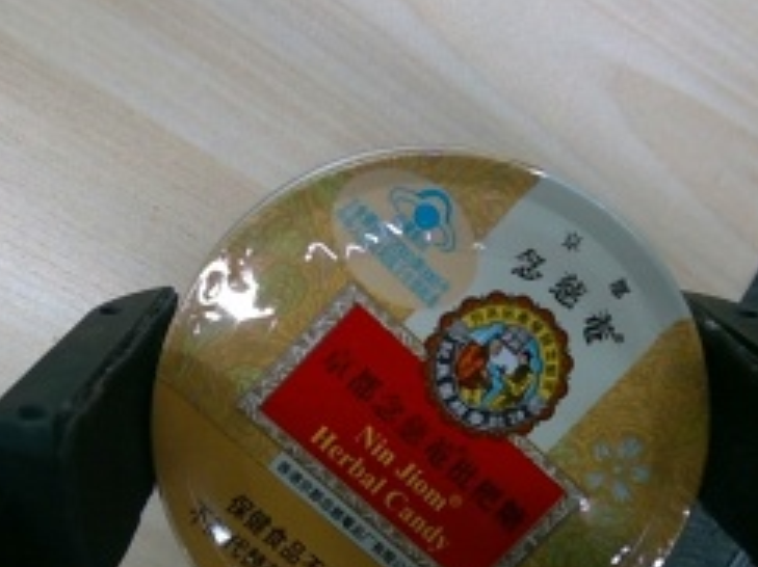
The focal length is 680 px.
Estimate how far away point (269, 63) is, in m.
0.15
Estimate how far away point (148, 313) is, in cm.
8.7
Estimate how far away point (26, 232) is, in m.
0.15
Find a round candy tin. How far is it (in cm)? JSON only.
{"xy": [432, 384], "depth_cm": 7.1}
